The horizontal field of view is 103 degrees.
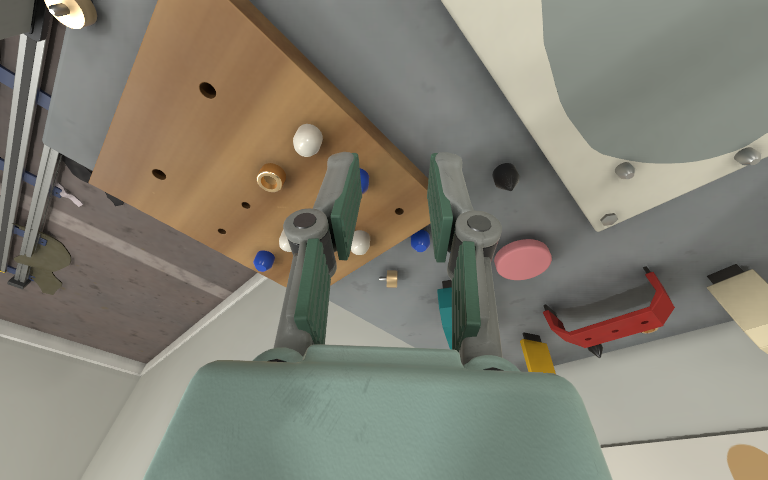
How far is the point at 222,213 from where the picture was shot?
0.210 m

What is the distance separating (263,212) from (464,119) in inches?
5.52

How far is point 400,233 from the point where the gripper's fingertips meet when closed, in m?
0.083

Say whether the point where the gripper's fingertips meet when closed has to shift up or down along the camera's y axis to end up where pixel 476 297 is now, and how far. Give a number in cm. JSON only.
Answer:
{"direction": "down", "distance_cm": 3.5}

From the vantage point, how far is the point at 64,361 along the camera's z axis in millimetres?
2285

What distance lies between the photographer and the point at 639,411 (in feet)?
1.040

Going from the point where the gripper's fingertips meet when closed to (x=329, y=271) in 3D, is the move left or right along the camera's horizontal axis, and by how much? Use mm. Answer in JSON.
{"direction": "left", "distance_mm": 25}

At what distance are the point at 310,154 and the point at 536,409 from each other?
5.75 inches

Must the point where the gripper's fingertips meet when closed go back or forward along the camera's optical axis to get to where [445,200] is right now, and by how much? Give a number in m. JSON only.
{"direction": "back", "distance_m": 0.023}

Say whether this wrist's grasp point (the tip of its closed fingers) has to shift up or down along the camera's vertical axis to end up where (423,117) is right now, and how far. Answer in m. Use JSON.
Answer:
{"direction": "up", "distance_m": 0.049}

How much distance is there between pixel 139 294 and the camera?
184.0cm

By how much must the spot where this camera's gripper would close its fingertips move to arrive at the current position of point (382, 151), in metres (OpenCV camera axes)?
(-0.005, -0.029, 0.036)

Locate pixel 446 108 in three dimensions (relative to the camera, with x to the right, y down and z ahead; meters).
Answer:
(0.034, -0.072, 0.169)

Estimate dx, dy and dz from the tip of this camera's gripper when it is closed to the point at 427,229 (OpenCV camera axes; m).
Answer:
(0.029, 0.012, 0.099)

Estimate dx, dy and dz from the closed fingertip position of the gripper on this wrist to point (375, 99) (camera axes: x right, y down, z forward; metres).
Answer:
(-0.009, -0.056, 0.032)

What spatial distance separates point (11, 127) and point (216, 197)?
59.42 inches

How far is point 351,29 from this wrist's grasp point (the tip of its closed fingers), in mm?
82

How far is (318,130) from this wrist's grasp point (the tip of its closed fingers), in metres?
0.061

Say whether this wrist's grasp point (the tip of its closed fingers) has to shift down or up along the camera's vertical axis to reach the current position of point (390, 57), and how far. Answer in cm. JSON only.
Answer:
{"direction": "up", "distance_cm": 7.0}

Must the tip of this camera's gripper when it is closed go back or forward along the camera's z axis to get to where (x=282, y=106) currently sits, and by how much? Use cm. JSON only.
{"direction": "forward", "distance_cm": 2.1}
